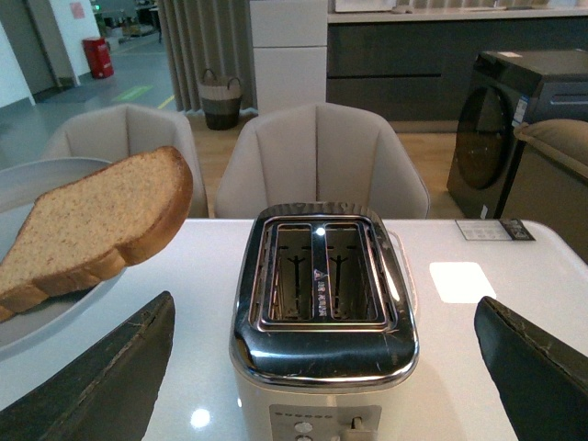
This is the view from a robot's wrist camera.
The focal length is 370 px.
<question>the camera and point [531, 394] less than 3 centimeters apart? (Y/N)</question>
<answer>N</answer>
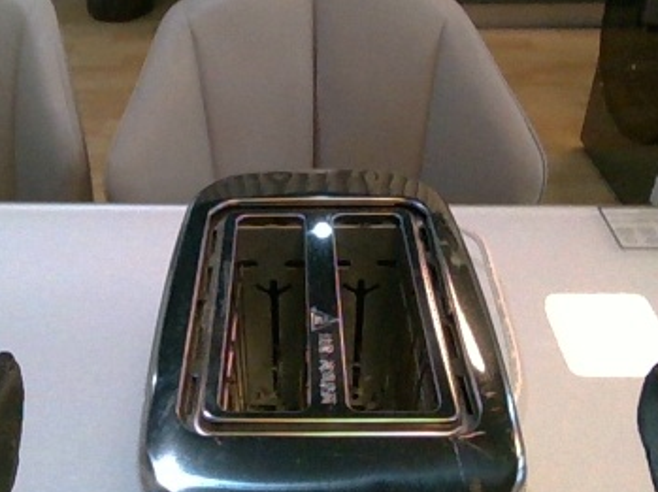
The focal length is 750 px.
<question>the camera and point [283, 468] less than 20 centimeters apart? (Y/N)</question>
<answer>N</answer>
